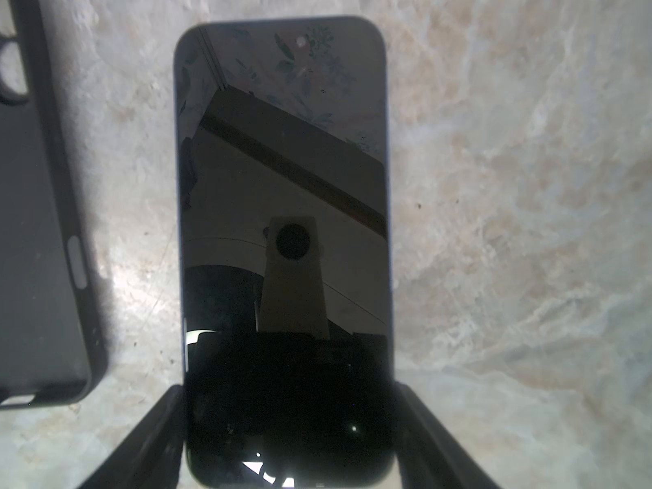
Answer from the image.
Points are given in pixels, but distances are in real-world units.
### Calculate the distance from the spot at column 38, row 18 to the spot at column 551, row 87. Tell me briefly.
About 18.6 cm.

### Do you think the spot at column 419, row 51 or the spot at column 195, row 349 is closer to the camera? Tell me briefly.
The spot at column 195, row 349, it seems.

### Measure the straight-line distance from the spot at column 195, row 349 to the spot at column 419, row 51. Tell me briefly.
About 12.7 cm apart.

